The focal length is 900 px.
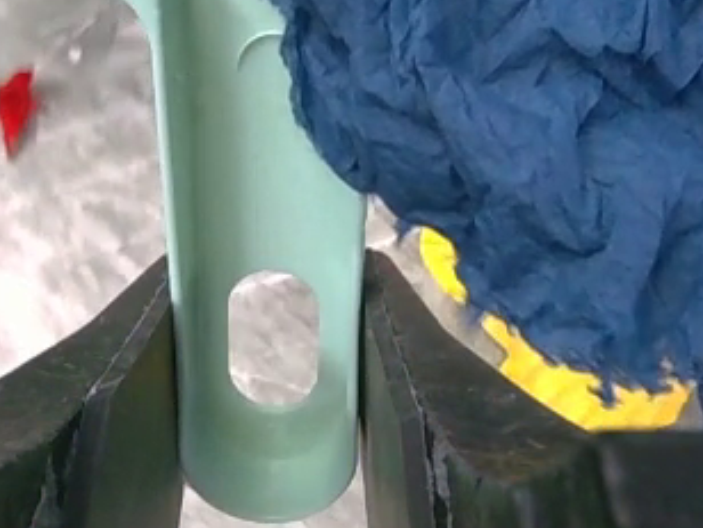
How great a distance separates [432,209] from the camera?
9.8 cm

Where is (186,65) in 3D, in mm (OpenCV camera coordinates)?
(-19, -23, 103)

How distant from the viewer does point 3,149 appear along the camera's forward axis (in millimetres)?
437

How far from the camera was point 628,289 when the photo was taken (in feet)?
0.314

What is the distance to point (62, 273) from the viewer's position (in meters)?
0.436

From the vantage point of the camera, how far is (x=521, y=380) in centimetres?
34.5

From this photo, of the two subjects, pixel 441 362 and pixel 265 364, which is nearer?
pixel 441 362

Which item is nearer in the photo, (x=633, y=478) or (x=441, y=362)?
(x=633, y=478)

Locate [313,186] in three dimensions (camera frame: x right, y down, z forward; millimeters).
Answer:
(-5, -10, 116)

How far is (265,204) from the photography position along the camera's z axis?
0.117 metres

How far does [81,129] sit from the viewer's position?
438 mm

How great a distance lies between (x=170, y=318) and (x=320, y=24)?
4.3cm

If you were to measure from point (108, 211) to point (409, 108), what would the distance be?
364 mm

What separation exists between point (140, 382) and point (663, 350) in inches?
2.16

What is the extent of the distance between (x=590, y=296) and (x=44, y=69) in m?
0.400

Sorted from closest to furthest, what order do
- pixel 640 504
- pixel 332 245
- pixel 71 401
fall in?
pixel 640 504
pixel 71 401
pixel 332 245

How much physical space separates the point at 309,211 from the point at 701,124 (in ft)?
0.160

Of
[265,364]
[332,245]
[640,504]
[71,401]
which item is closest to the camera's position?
[640,504]

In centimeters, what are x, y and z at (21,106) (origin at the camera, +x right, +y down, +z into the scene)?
(-16.5, -7.9, 43.6)

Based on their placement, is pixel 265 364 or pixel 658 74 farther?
pixel 265 364

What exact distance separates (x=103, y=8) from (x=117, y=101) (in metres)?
0.050

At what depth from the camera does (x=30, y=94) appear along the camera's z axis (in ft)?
1.436

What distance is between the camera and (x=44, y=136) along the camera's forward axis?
17.24 inches
